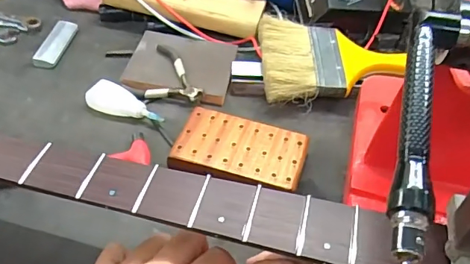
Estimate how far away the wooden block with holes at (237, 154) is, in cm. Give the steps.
Opposite edges: (177, 136), (302, 167)
Actual size ≈ 12.4 cm
Apparent size = sqrt((302 - 177)^2 + (167 - 136)^2) = 129 px
Focal length ≈ 450 px
Distance from the camera = focal length * actual size / apparent size = 450 * 12.4 / 129 = 43.3 cm
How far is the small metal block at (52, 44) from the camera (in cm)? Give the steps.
Opposite edges: (69, 21), (40, 67)
Actual size ≈ 6.7 cm
Apparent size = sqrt((69 - 40)^2 + (67 - 21)^2) = 54 px
Distance from the camera = focal length * actual size / apparent size = 450 * 6.7 / 54 = 55.8 cm
